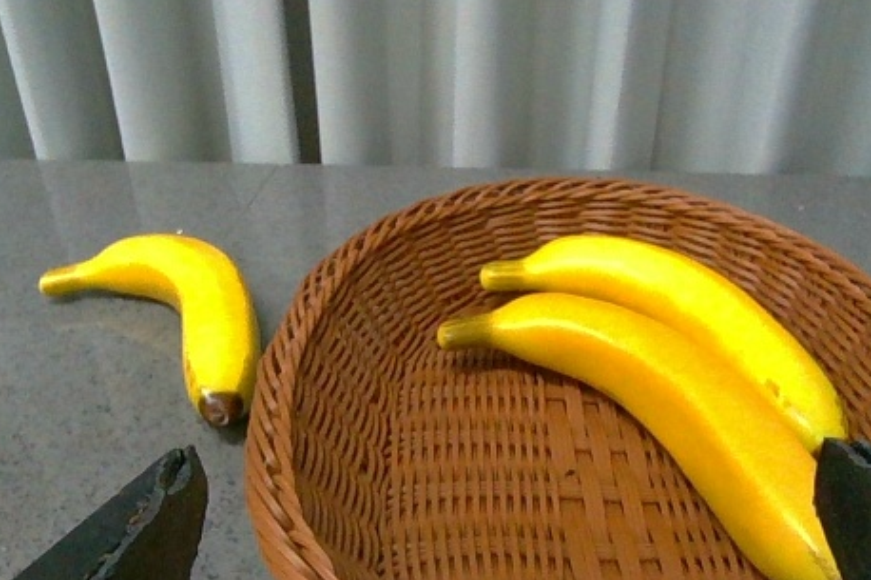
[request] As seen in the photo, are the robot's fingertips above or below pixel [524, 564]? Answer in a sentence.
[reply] In the photo, the robot's fingertips are above pixel [524, 564].
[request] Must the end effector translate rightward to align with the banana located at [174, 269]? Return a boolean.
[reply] False
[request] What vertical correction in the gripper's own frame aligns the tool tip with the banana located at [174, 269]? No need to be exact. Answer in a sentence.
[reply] You'd move 125 millimeters down.
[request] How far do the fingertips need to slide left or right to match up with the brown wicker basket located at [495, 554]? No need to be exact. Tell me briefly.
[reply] From here, 16 millimeters right.
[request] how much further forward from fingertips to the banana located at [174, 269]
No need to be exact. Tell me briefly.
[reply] Still 285 millimeters.
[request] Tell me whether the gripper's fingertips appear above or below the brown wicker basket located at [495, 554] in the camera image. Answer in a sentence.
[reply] In the camera image, the gripper's fingertips are above the brown wicker basket located at [495, 554].
